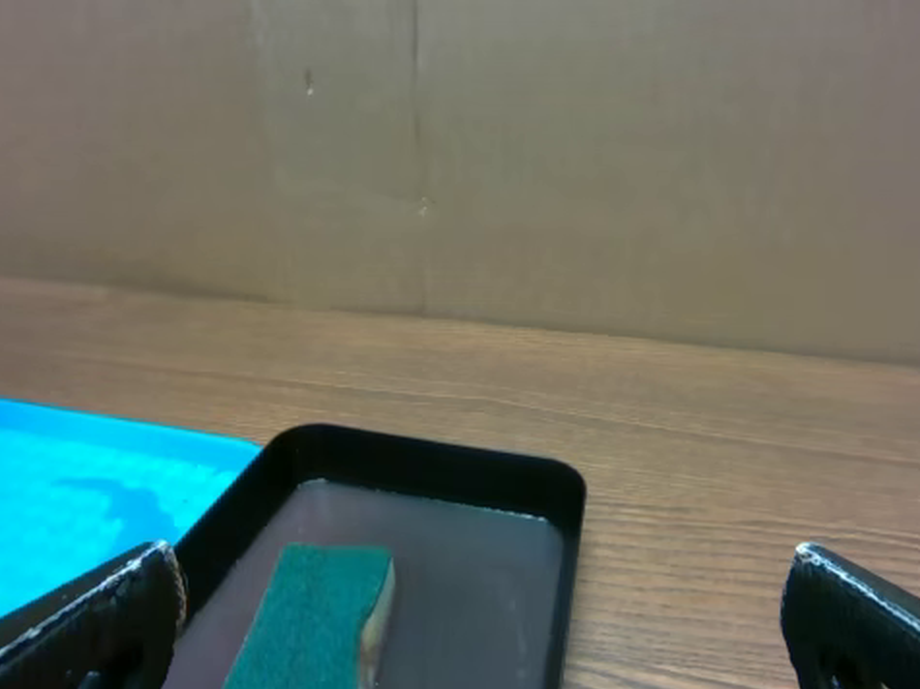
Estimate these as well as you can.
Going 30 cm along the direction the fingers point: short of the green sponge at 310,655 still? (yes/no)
No
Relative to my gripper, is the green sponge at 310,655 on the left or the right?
Left
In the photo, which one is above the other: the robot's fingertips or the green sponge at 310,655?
The robot's fingertips
